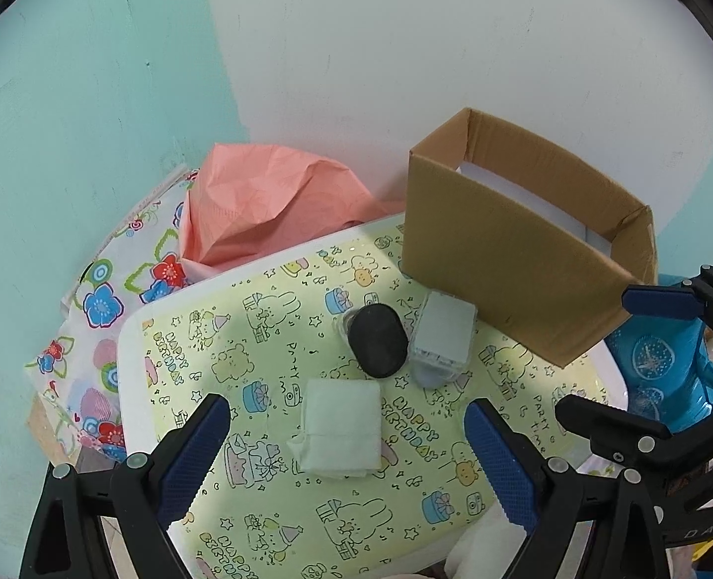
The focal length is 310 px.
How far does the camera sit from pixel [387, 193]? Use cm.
46.8 cm
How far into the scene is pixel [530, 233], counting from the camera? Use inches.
7.6 in
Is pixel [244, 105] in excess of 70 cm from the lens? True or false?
false
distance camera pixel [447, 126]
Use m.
0.252 m
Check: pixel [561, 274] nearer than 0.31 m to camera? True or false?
true
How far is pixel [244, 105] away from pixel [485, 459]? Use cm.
51.1 cm
